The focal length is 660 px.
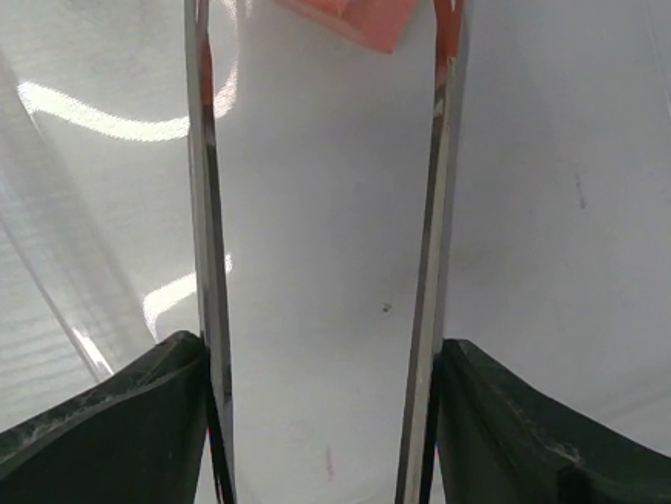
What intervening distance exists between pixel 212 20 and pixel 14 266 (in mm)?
111

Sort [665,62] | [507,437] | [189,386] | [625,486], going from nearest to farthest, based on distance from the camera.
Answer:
[625,486]
[507,437]
[189,386]
[665,62]

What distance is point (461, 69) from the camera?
22.9cm

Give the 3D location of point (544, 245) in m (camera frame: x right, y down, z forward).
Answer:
(0.079, -0.003, 0.251)

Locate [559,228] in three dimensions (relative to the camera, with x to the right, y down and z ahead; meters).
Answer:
(0.084, -0.009, 0.250)

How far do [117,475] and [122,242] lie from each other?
16.1 cm

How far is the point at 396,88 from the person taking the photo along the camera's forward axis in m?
0.23

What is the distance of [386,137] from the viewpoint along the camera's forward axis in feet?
0.77

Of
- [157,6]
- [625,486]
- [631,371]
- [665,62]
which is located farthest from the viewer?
[631,371]

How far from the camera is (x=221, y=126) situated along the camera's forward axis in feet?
0.74

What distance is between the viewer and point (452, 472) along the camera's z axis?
0.406 feet

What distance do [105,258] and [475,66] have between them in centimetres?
14.7

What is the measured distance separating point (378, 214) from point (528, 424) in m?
0.16

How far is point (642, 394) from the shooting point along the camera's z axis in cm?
27.5

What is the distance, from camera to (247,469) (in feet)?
0.88

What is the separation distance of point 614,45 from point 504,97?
42 millimetres

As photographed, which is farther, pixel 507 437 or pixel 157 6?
pixel 157 6

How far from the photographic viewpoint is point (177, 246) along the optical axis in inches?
9.37

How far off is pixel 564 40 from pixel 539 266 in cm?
8.2

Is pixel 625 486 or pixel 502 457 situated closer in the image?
pixel 625 486

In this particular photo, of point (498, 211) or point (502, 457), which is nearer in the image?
point (502, 457)

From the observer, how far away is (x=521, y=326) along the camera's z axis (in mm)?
260

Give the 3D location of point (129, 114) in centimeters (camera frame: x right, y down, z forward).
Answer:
(-6.9, -4.6, 22.3)
